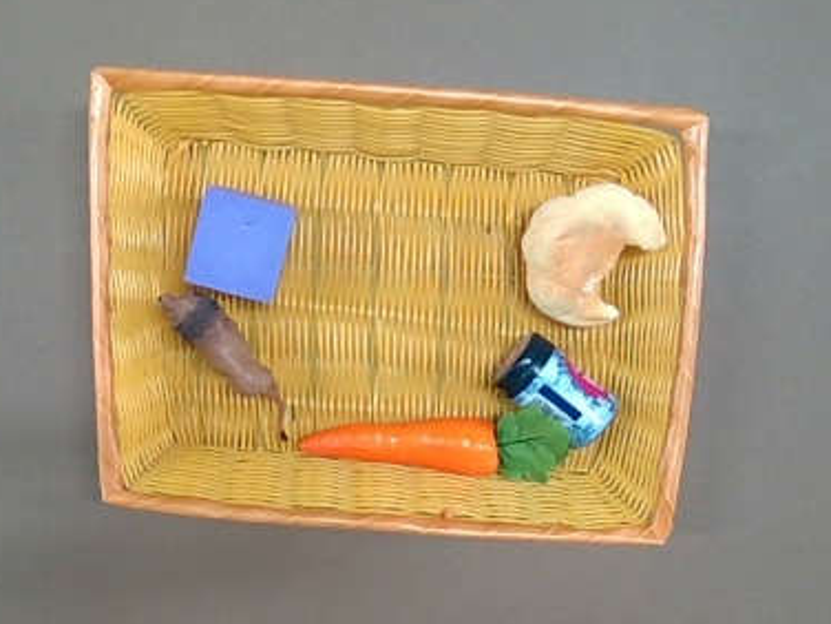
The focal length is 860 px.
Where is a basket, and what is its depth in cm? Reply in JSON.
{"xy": [416, 186], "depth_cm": 60.2}
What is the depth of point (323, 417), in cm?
63.2
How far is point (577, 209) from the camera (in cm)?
55.7
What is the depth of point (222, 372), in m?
0.58
